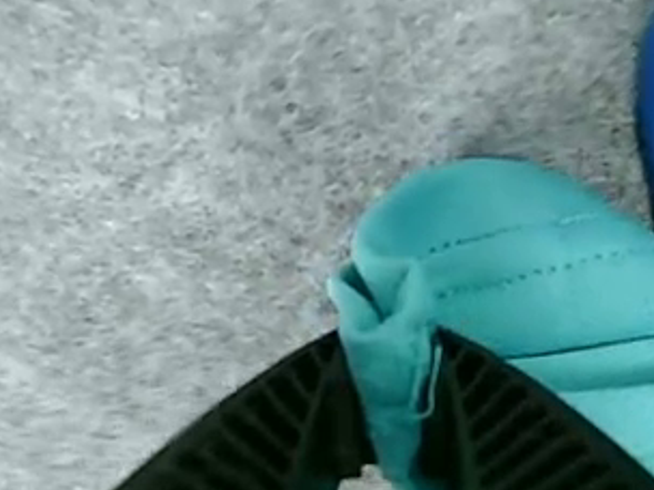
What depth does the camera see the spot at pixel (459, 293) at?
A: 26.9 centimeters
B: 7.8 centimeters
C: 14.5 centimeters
C
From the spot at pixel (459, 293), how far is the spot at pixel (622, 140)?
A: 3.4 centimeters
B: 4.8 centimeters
A
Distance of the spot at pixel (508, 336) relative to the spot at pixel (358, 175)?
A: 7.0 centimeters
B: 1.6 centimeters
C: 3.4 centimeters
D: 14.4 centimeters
C
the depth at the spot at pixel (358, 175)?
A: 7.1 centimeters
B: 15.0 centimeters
B
